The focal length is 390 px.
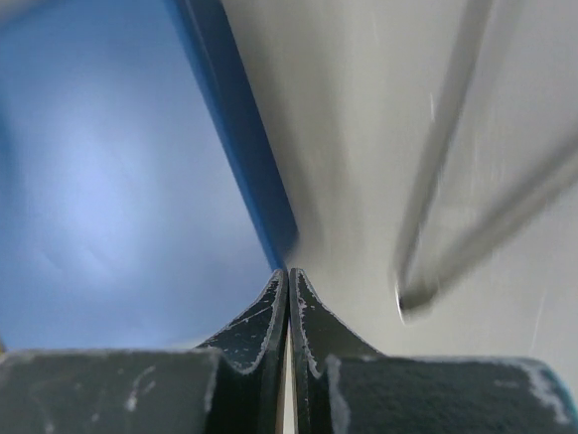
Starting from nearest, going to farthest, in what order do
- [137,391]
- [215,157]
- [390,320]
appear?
1. [137,391]
2. [215,157]
3. [390,320]

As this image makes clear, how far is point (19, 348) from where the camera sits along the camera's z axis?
0.236 metres

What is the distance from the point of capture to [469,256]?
0.226m

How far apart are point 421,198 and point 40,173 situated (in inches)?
8.07

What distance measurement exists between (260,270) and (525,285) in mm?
157

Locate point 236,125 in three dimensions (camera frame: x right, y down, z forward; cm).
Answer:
(-2.5, -4.4, 19.0)

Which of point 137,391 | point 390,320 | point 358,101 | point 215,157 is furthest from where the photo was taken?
point 390,320

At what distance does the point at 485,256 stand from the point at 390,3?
15.1cm

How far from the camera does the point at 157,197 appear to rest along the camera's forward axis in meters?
0.188

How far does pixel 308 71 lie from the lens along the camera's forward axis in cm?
22.4

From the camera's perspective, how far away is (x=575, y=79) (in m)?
0.193

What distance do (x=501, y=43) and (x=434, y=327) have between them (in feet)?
0.544

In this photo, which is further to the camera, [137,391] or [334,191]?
[334,191]

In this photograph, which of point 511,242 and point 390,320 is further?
point 390,320

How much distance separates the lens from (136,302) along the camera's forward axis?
0.207 meters

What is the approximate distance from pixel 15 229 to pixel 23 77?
0.263 ft

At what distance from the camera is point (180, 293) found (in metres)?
0.200

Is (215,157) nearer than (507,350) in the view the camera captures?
Yes

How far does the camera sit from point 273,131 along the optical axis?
0.776ft

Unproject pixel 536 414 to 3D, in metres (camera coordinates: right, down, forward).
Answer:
(0.020, 0.016, 0.030)

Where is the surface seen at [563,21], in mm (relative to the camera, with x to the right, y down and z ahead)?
(136, -97, 189)

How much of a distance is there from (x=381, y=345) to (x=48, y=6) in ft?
0.841

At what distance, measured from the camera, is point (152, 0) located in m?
0.166
